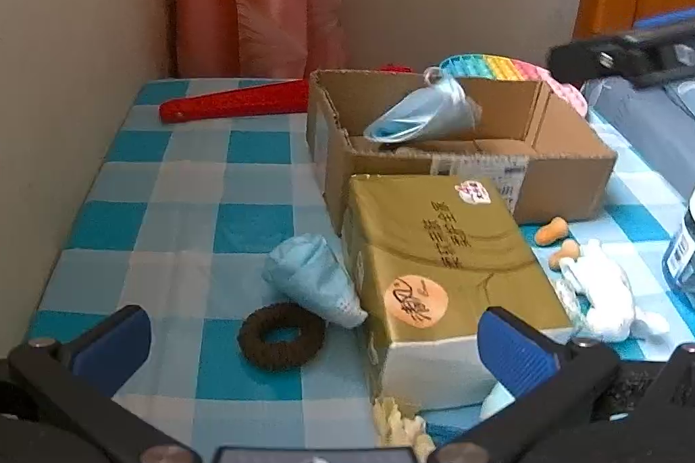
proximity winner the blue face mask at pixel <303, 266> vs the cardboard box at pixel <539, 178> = blue face mask
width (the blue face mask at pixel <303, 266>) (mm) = 29
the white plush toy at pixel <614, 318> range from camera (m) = 0.26
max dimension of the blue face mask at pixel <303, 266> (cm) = 5
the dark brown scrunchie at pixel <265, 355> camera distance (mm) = 254
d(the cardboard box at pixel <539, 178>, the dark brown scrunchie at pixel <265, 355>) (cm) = 23
